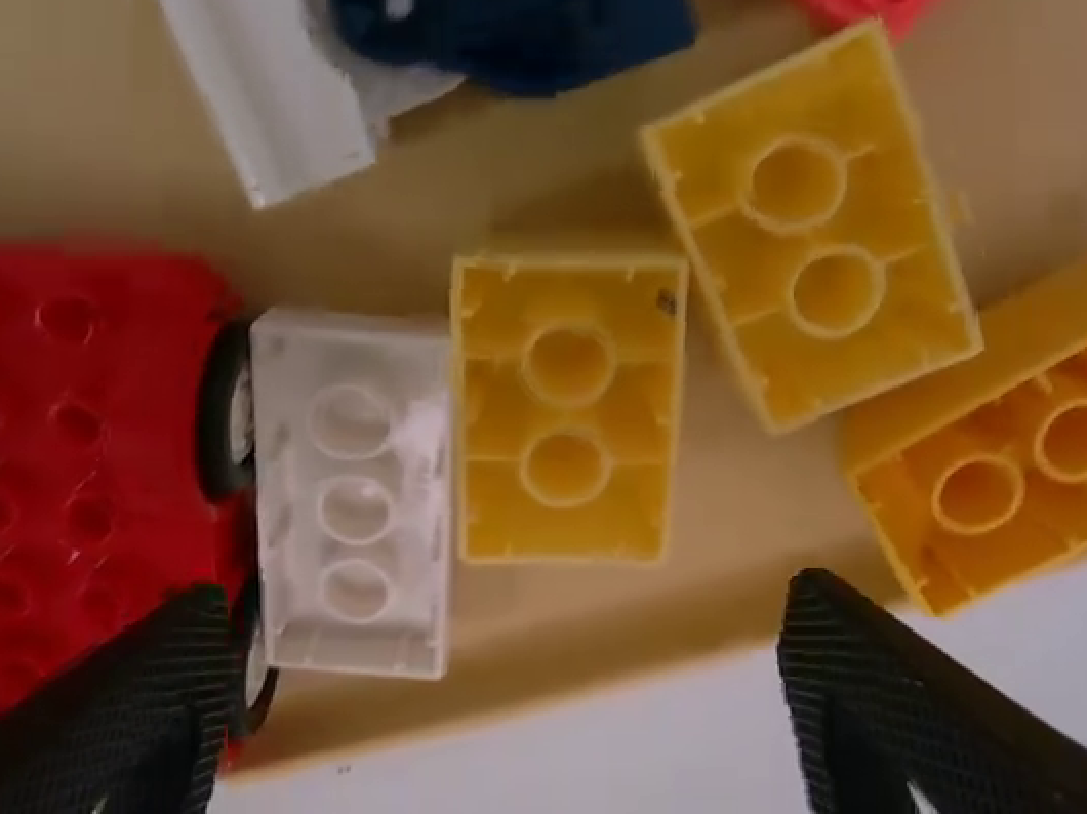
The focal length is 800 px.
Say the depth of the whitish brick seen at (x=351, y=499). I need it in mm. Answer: about 133 millimetres
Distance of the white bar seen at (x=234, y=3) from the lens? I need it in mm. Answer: about 84 millimetres
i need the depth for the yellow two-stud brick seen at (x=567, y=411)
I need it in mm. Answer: about 118 millimetres
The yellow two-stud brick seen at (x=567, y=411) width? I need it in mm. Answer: about 32 millimetres
